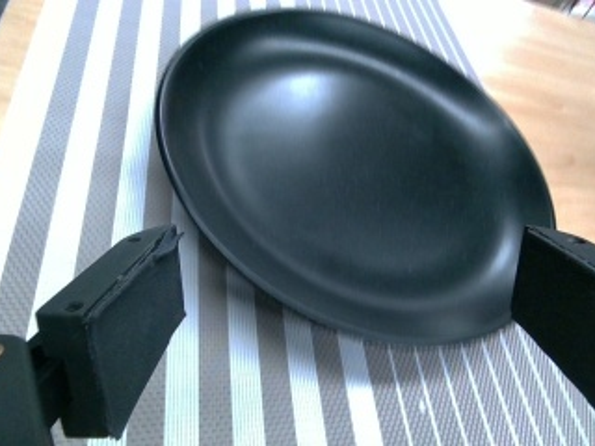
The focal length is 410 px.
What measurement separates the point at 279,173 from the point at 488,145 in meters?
0.135

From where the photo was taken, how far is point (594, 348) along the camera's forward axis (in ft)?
0.225

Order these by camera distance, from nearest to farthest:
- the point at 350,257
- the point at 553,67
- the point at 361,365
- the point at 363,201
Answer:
1. the point at 361,365
2. the point at 350,257
3. the point at 363,201
4. the point at 553,67

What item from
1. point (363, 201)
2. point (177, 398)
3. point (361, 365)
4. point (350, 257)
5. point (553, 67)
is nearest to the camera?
point (177, 398)

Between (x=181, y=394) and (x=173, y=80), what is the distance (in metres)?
0.130

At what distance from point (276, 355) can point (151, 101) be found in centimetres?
14.0

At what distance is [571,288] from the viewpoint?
0.239ft

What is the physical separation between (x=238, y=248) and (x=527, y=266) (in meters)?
0.107

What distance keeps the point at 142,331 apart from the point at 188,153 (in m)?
0.116

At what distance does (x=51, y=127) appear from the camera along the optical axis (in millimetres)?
182

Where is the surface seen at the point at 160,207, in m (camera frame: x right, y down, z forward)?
(-0.059, -0.007, 0.177)

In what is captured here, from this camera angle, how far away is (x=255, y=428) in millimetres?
143

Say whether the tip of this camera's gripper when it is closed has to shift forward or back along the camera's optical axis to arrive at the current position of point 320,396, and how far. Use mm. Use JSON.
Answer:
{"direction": "forward", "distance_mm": 42}

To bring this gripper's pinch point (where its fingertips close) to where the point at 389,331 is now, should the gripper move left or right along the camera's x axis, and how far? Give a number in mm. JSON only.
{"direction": "right", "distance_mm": 21}

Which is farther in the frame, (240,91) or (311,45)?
(311,45)

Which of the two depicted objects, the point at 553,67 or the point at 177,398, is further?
the point at 553,67

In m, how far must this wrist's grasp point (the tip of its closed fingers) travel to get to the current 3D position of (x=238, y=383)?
0.072

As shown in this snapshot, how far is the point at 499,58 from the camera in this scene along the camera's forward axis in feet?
1.152

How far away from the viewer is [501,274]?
0.194m

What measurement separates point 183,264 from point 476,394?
0.139 metres

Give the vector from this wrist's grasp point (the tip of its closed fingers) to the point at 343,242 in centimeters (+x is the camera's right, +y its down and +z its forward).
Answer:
(0.8, 0.2, 7.9)

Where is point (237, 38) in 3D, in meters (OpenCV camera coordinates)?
(-0.033, -0.100, 0.219)

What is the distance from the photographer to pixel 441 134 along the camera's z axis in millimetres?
249

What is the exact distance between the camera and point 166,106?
17.3 cm

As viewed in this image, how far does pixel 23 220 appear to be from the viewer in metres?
0.158

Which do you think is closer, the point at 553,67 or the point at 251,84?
the point at 251,84

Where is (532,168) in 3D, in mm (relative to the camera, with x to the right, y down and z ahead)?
(137, -32, 228)
